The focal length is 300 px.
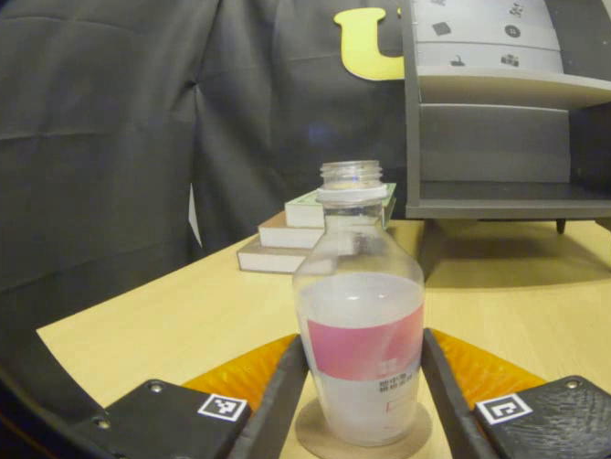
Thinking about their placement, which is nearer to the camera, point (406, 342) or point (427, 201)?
point (406, 342)

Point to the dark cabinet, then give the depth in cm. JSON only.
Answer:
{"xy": [513, 208], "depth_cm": 30.3}

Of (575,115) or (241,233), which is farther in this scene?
(241,233)

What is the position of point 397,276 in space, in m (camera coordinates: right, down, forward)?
(0.037, 0.023, 0.114)

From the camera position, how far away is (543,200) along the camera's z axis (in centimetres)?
32.2

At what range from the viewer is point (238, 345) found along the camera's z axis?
0.320m

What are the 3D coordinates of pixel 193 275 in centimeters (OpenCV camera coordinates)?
(-21.9, 10.4, 53.0)

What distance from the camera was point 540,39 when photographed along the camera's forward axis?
369 mm

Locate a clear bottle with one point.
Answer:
[359,301]

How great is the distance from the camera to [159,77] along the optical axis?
2.569 feet

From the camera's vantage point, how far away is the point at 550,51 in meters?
0.369

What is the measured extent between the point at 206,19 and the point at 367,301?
1.313m

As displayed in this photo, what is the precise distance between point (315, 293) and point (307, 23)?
1041mm

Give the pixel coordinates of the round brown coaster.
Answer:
(403, 445)

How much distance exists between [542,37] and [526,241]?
57.2 centimetres

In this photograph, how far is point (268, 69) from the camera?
0.853 meters

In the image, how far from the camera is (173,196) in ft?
3.077

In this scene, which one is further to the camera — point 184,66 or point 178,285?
point 184,66

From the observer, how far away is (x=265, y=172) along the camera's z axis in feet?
3.196

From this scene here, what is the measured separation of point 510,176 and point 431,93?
0.290 metres

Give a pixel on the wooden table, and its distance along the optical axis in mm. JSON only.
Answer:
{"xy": [559, 317], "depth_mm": 245}
